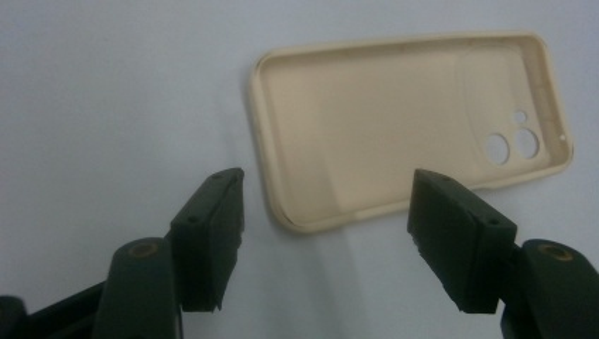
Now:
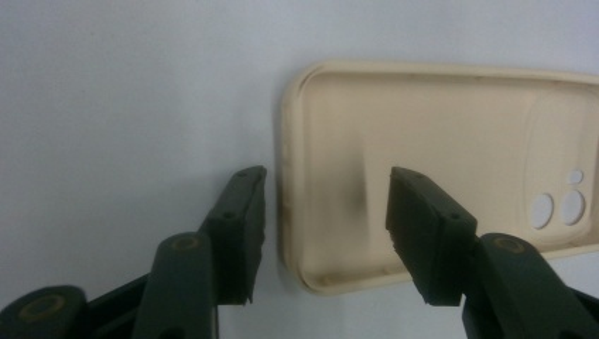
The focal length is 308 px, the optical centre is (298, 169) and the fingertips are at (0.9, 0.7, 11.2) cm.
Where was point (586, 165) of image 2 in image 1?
[526, 106]
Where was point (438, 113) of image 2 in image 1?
[376, 81]
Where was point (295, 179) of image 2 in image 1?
[269, 145]
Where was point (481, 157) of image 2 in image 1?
[424, 111]
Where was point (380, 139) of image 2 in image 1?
[333, 108]
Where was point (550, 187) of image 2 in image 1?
[498, 128]
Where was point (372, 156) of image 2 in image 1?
[329, 123]
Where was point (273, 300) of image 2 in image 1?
[263, 241]
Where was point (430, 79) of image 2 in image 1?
[361, 55]
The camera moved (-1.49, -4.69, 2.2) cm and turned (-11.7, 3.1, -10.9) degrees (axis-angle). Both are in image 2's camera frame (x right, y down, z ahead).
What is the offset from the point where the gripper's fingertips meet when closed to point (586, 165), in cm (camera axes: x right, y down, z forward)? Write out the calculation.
Match in image 1: (526, 106)
Lens distortion: small
With the camera's turn undone = (526, 106) rotated by (11.7, -3.1, 10.9) degrees = (525, 86)
Parallax in y = 86 − 165 = -79 px
Pixels from centre = 86 − 169 = -83 px
Depth = (focal length × move down − pixels from centre × move ahead) ÷ parallax = (308 × (-4.69) − (-83) × 2.2) ÷ (-79) = (-1444.52 − (-182.6)) ÷ (-79) = -1261.92 ÷ (-79) = 16.0 cm
Right of the camera = (x − centre x) × depth ÷ focal length = (586 − 298) × 16.0 ÷ 308 = 15.0 cm
Down from the camera = (y − centre y) × depth ÷ focal length = (165 − 169) × 16.0 ÷ 308 = -0.2 cm
From the fingertips = (right, down, depth) − fingertips = (15.0, -0.2, 16.0) − (0.9, 0.7, 11.2) = (14.1, -0.9, 4.8) cm
Would closing now pinch that exact spot? no
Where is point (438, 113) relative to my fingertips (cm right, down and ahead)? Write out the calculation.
Match in image 1: (376, 81)
Lens distortion: small
With the camera's turn undone = (376, 81) rotated by (11.7, -3.1, 10.9) degrees = (386, 26)
Parallax in y = 26 − 113 = -87 px
Pixels from centre = 26 − 169 = -143 px
Depth = (focal length × move down − pixels from centre × move ahead) ÷ parallax = (308 × (-4.69) − (-143) × 2.2) ÷ (-87) = (-1444.52 − (-314.6)) ÷ (-87) = -1129.92 ÷ (-87) = 13.0 cm
Right of the camera = (x − centre x) × depth ÷ focal length = (438 − 298) × 13.0 ÷ 308 = 5.9 cm
Down from the camera = (y − centre y) × depth ÷ focal length = (113 − 169) × 13.0 ÷ 308 = -2.4 cm
From the fingertips = (right, down, depth) − fingertips = (5.9, -2.4, 13.0) − (0.9, 0.7, 11.2) = (5.0, -3.1, 1.8) cm
Would closing now pinch that exact spot? no
